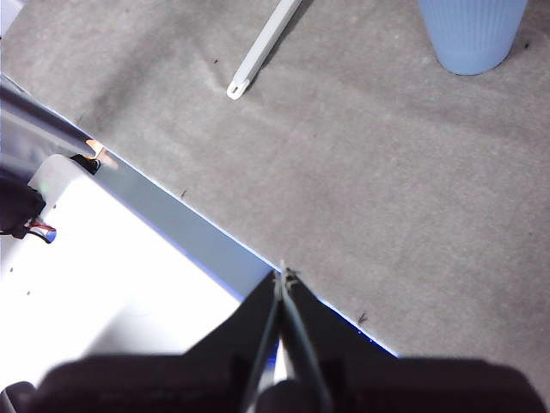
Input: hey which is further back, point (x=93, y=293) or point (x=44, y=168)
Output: point (x=44, y=168)
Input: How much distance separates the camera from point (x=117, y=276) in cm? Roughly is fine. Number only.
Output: 44
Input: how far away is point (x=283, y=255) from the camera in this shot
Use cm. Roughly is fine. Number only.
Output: 34
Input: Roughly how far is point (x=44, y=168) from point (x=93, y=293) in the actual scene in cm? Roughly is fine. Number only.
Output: 23
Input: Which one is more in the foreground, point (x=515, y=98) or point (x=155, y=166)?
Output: point (x=515, y=98)
